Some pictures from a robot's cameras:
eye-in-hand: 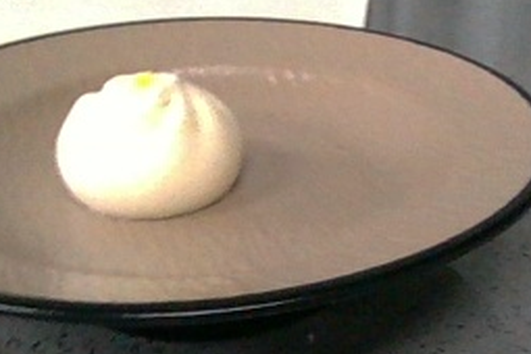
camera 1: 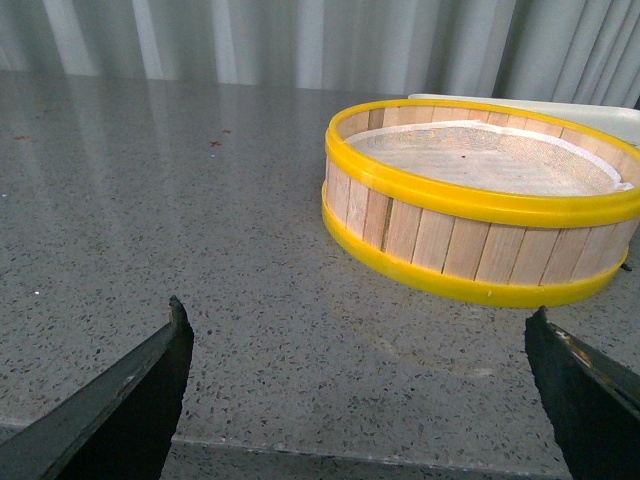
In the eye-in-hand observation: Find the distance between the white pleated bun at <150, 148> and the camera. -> around 9.6in
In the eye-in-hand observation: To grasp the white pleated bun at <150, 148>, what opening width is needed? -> around 2.3in
